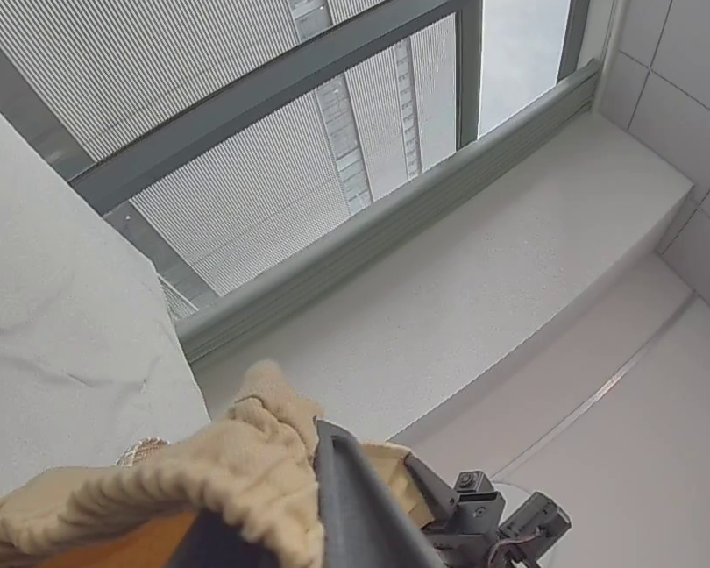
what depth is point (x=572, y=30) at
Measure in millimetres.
2158
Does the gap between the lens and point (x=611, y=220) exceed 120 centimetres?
yes
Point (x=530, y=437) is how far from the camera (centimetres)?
259.6
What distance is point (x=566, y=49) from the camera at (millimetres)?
2257
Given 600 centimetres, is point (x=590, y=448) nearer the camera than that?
yes
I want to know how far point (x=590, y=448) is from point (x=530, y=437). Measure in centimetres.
36.1
